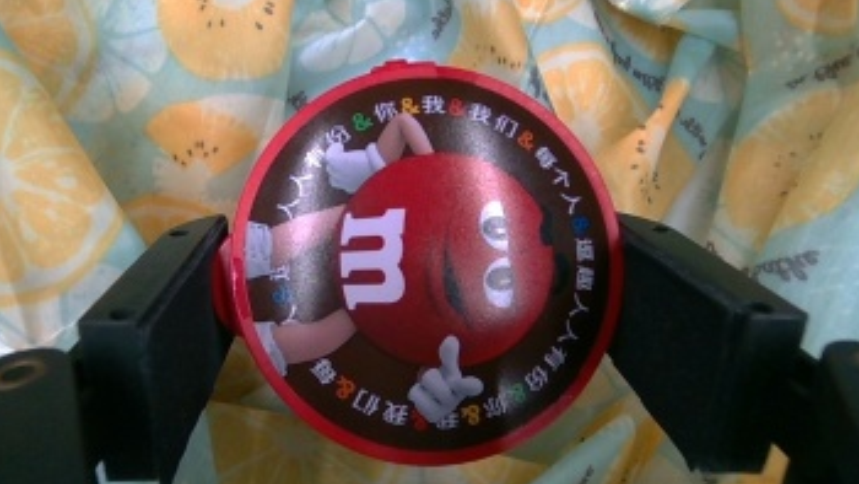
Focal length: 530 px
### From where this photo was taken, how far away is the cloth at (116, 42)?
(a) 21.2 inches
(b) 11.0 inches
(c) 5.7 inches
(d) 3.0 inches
c

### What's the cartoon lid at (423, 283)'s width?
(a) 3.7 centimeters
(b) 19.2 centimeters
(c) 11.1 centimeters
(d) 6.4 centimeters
d

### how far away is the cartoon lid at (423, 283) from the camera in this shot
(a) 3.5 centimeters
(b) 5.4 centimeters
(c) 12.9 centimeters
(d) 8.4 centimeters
d

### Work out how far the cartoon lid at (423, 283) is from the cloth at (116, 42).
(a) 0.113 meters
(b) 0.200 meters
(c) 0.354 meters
a

